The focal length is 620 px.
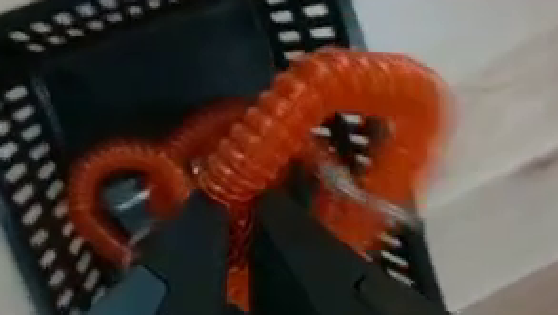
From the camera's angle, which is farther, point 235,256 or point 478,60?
point 478,60

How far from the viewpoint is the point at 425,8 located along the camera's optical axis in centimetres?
23.8

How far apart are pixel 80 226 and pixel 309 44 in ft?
0.33

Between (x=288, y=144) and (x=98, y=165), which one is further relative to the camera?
(x=98, y=165)

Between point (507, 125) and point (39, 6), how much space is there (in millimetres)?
183

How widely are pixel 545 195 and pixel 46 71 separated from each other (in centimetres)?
20.0

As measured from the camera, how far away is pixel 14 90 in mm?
189

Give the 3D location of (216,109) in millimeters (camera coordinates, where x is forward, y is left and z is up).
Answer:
(221, 23, 17)

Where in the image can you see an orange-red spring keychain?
(338, 119)

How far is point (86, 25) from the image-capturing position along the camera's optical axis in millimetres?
190

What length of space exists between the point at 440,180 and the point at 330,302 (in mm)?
193

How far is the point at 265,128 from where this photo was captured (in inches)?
3.87

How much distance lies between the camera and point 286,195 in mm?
102

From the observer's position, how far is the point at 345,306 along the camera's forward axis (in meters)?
0.07

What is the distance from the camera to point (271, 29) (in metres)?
0.22

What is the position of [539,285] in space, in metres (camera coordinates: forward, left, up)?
(0.273, -0.104, -0.051)

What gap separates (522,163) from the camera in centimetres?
26.0

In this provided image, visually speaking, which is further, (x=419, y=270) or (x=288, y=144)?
(x=419, y=270)
